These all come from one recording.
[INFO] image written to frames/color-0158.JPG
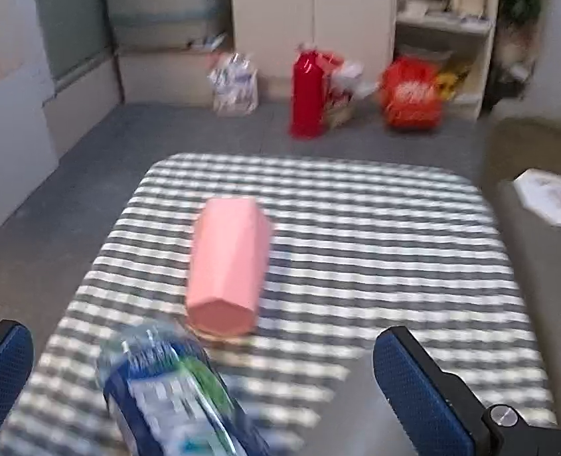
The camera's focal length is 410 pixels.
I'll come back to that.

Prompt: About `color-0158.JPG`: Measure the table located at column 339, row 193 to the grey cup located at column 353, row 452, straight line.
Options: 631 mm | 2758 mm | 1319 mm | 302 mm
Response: 302 mm

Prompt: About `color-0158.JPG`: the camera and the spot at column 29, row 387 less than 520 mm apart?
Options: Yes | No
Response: Yes

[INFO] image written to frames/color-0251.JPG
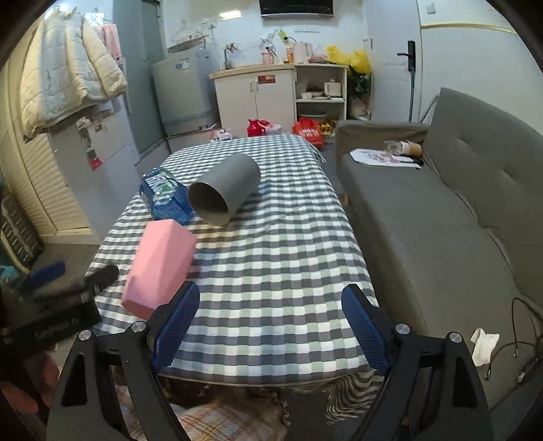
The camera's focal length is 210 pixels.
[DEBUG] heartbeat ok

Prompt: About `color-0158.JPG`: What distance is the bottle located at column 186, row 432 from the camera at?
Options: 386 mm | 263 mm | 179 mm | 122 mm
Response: 179 mm

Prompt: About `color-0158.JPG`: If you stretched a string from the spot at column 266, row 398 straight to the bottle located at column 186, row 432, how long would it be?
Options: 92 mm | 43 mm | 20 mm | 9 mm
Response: 92 mm

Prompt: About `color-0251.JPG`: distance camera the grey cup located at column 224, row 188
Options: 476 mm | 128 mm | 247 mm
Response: 247 mm

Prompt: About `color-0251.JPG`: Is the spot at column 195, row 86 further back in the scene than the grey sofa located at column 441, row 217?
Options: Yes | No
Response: Yes

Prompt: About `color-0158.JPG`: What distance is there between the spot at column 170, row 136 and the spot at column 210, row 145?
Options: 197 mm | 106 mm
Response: 197 mm

